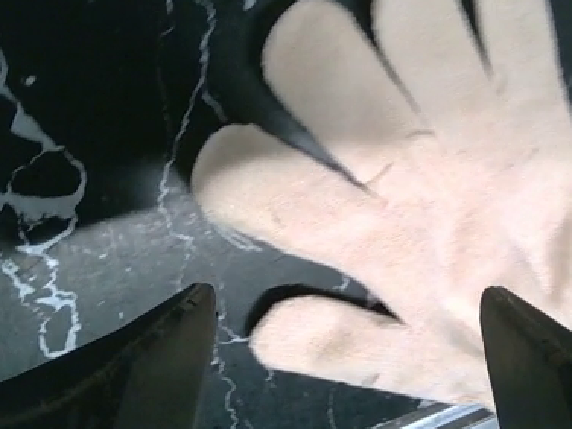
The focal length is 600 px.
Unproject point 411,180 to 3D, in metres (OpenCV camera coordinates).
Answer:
(0.042, -0.011, 0.197)

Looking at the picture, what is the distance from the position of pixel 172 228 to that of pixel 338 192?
0.171 ft

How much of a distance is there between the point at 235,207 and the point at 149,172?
2.6 centimetres

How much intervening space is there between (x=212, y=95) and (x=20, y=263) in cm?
7.0

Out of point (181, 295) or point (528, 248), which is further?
point (528, 248)

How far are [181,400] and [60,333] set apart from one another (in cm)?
7.5

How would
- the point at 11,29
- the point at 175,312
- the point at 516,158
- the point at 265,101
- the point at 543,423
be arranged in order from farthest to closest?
the point at 516,158
the point at 265,101
the point at 11,29
the point at 175,312
the point at 543,423

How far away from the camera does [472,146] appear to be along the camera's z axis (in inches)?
7.92

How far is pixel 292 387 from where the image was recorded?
0.736 feet

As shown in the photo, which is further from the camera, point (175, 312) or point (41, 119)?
point (41, 119)

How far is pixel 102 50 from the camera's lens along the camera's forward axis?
0.156 m

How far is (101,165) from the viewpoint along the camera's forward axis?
0.549 ft

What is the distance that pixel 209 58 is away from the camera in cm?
16.6

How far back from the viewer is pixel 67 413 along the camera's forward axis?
0.076 metres

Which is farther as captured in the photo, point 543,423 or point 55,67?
point 55,67

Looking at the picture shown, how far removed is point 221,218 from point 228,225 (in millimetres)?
11

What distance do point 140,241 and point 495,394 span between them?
0.353ft

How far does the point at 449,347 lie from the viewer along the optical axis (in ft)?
0.747

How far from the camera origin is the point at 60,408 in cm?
7.6

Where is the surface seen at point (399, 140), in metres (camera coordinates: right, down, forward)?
(0.036, -0.024, 0.189)

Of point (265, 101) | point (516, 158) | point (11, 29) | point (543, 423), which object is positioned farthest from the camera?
point (516, 158)

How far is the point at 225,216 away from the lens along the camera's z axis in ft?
0.578

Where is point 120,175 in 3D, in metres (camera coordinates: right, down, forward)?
(-0.045, -0.011, 0.170)
